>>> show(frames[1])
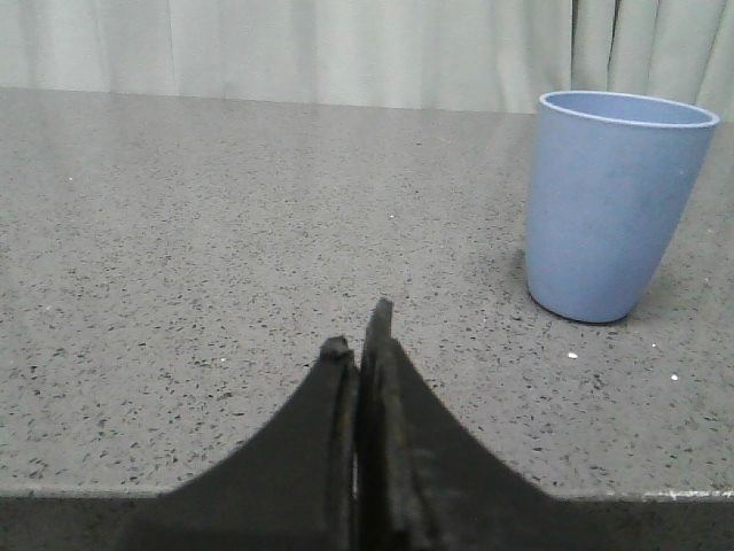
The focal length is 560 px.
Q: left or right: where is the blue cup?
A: right
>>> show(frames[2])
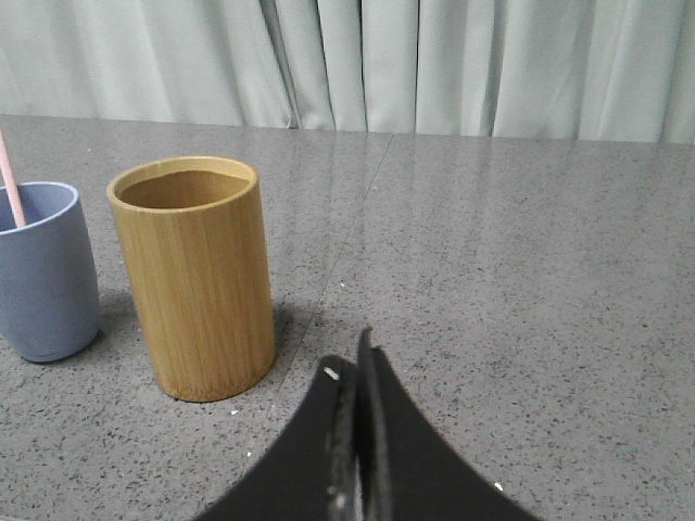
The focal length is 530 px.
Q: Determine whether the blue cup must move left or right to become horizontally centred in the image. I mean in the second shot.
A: right
